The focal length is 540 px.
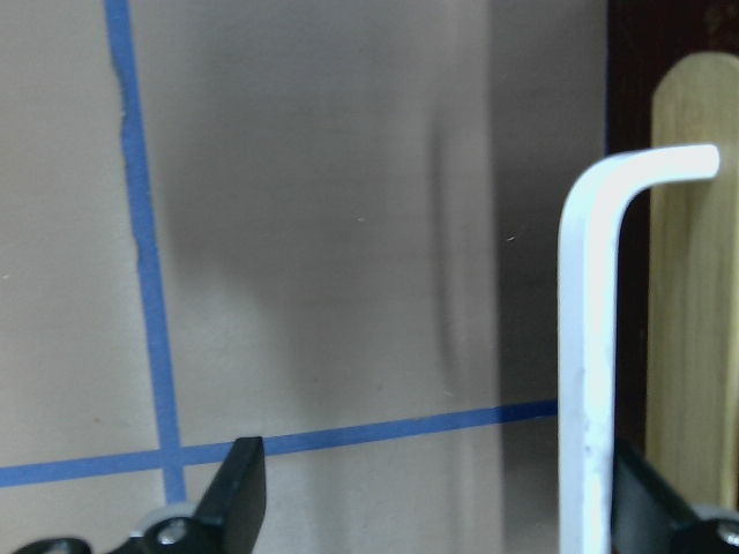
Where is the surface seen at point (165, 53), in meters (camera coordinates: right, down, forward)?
(-0.095, -0.099, 0.241)

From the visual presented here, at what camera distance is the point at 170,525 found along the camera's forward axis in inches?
3.78

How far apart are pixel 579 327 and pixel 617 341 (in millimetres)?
132

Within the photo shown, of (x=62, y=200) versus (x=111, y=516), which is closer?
(x=62, y=200)

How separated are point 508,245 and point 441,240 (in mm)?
38

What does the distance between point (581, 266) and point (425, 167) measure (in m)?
0.151

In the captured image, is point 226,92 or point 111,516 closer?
point 226,92

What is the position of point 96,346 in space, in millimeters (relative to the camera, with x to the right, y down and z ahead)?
(-135, 34, 258)

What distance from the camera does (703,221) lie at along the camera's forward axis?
14.9 cm

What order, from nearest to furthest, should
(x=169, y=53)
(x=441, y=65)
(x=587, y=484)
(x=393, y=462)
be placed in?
(x=587, y=484), (x=169, y=53), (x=441, y=65), (x=393, y=462)

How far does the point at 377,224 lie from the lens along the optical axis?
0.903 ft

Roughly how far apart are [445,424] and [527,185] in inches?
5.47

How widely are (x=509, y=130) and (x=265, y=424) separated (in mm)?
199

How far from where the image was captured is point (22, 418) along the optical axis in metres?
0.257

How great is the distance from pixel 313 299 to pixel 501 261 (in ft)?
0.338

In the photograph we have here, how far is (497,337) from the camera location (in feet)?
0.985

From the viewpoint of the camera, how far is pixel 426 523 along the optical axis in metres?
0.313

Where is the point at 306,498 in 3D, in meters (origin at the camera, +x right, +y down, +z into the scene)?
(-0.040, 0.121, 0.295)

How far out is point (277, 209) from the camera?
264mm

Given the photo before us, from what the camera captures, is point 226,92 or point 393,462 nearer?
point 226,92

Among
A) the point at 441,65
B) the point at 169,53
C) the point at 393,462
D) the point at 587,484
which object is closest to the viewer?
the point at 587,484

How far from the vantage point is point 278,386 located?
280 mm

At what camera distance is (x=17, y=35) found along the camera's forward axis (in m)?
0.227
